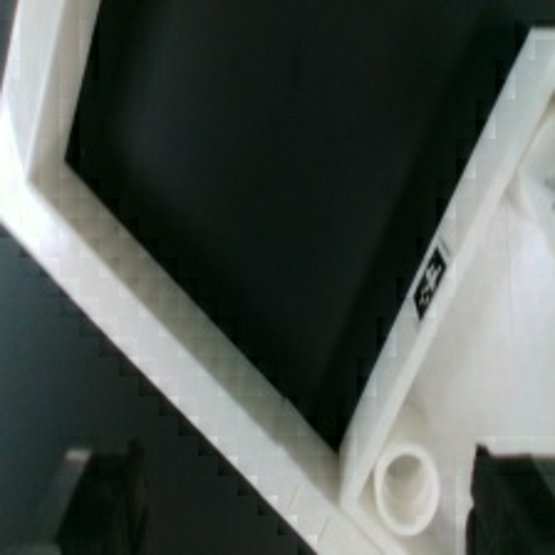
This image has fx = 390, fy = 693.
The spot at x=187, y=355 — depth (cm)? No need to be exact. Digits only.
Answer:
21
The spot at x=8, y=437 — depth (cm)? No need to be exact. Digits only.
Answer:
27
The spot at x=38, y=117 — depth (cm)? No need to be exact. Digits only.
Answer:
20
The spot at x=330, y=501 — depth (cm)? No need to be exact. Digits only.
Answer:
22
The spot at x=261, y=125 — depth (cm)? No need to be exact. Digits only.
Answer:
21
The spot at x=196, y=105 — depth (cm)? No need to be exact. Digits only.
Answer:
21
